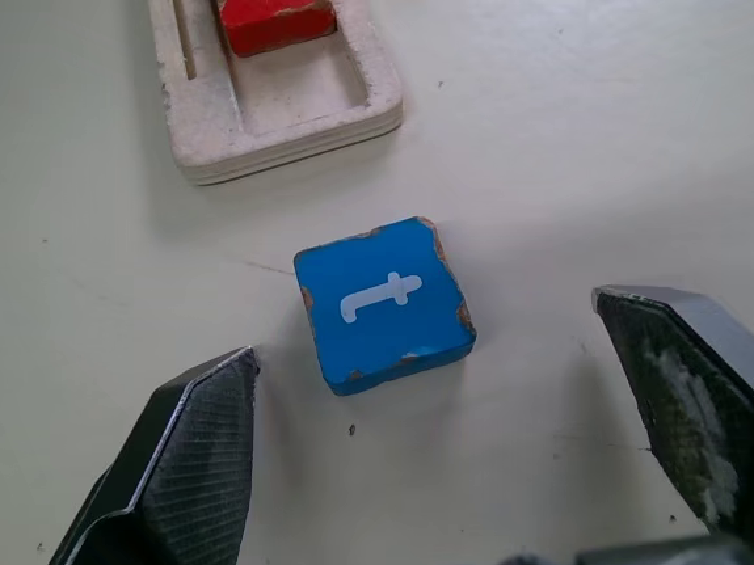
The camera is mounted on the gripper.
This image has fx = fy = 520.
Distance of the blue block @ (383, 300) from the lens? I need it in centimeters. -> 10.7 cm.
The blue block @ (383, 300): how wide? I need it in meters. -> 0.031 m.
